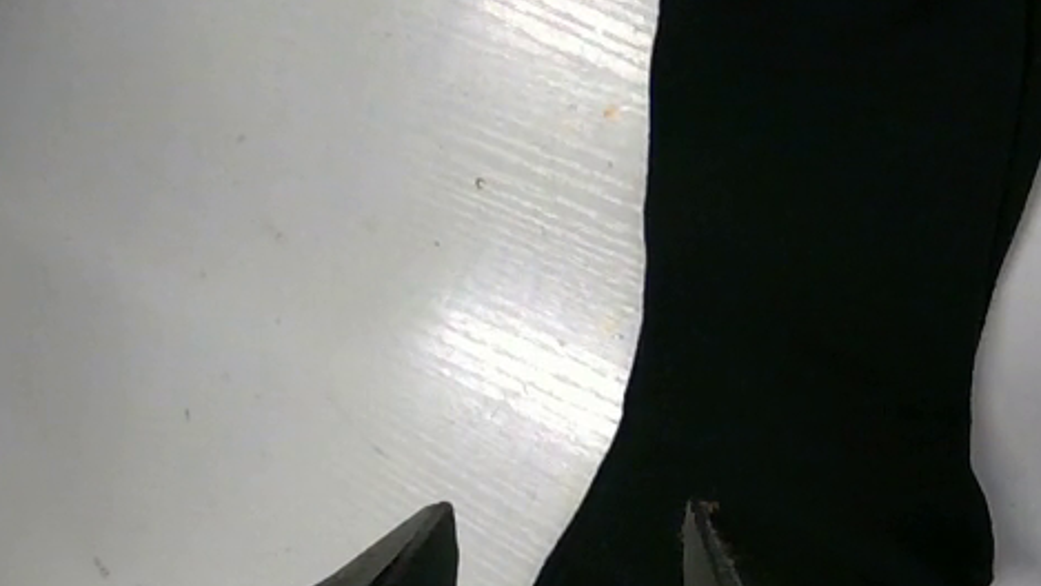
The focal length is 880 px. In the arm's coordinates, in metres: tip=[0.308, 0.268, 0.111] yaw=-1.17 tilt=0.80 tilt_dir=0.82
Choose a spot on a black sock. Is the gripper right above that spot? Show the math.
Black sock: pixel (857, 52)
Going straight down, the gripper lands at: (715, 436)
Offset right in the picture: about 0.034 m
Offset up in the picture: about 0.094 m
Picture right, in the arm's axes = (cos(yaw), sin(yaw)) = (cos(-1.17), sin(-1.17)) = (0.390, -0.921)
Picture up, in the arm's axes = (-sin(yaw), cos(yaw)) = (0.921, 0.390)
Move = offset right * picture right + offset up * picture up = 0.034 * (0.390, -0.921) + 0.094 * (0.921, 0.390) = (0.100, 0.005) m
Target = tip + move = (0.308, 0.268) + (0.100, 0.005) = (0.408, 0.273) m
Distance to move = sqrt(0.100^2 + 0.005^2) = 0.100 m
Lined up (within 0.02 m)? 0.100 >= 0.02, so no
